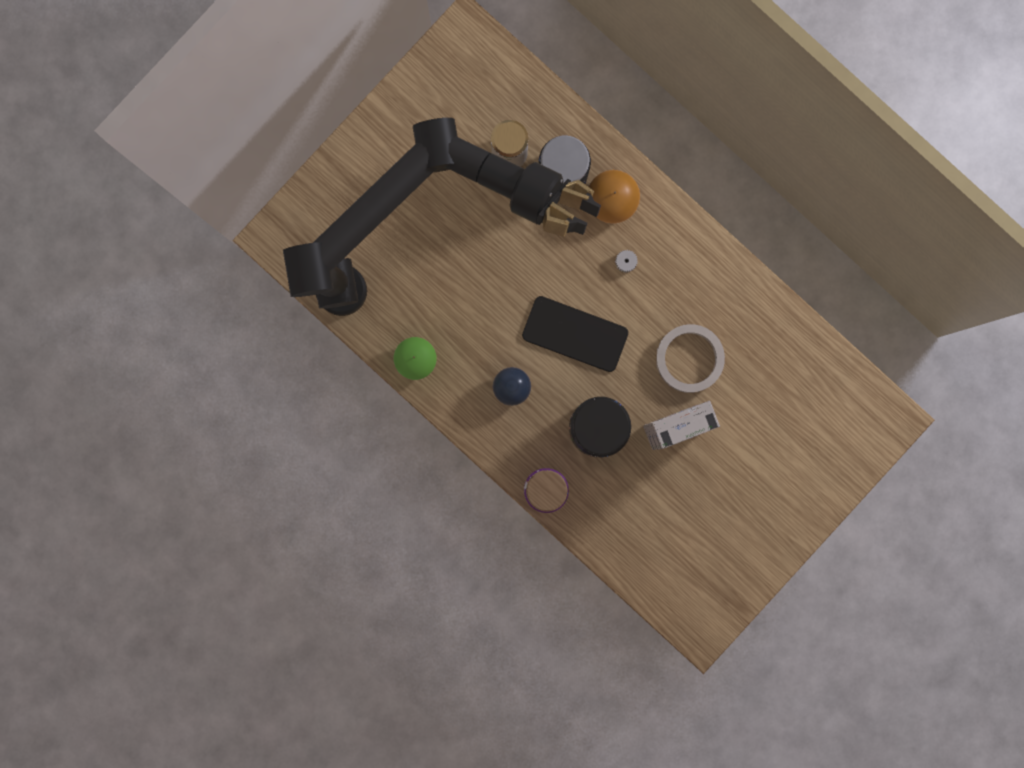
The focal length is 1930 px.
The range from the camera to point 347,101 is eleven feet.
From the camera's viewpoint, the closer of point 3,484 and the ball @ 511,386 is the ball @ 511,386.
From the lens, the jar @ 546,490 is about nine feet away.
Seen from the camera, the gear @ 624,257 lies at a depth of nine feet.
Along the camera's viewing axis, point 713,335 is nine feet out.
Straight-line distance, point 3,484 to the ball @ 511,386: four feet.
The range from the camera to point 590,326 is nine feet.
